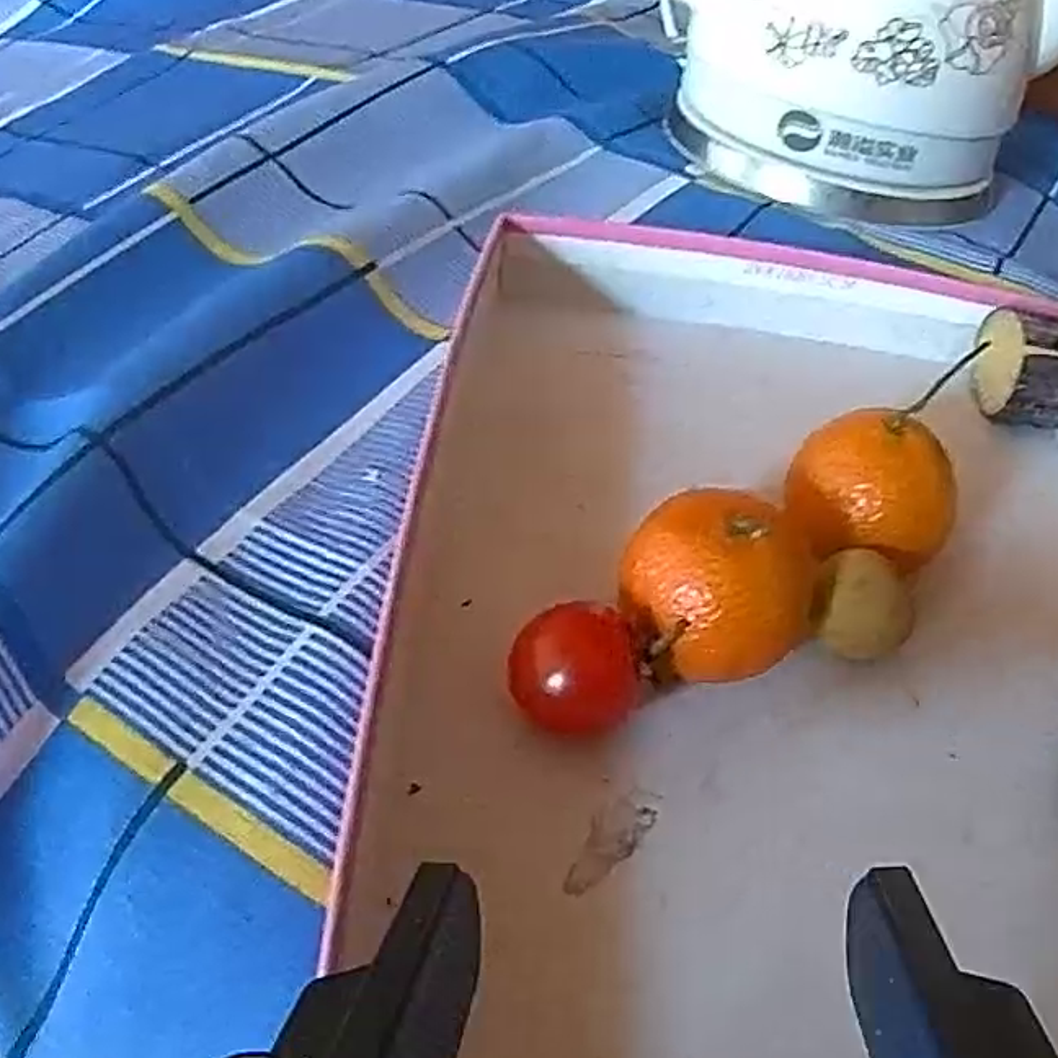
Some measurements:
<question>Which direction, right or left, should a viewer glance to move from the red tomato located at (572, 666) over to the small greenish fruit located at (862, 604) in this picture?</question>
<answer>right</answer>
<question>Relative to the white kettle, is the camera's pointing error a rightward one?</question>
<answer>no</answer>
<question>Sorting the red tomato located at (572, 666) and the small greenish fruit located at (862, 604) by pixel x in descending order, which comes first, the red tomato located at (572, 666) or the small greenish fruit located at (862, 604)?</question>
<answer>the small greenish fruit</answer>
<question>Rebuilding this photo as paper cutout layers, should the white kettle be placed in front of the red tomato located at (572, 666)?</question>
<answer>no</answer>
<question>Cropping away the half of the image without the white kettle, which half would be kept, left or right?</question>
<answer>right</answer>
